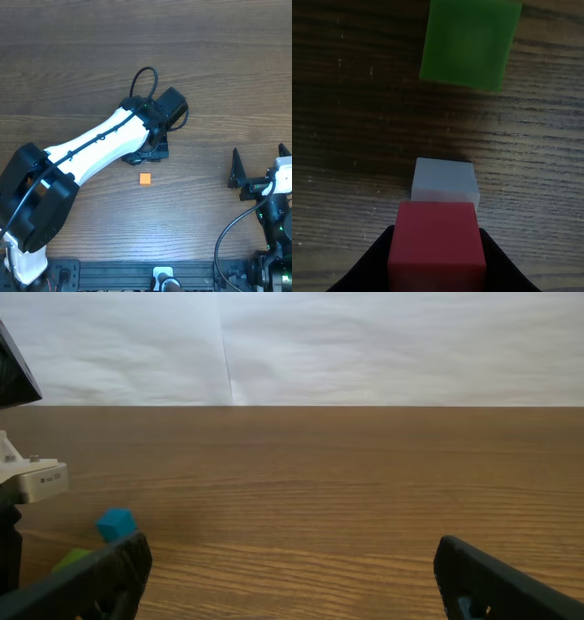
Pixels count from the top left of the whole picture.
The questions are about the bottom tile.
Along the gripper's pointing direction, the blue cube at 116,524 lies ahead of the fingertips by 18.1 centimeters.
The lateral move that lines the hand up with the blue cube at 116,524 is 19.8 centimeters left.
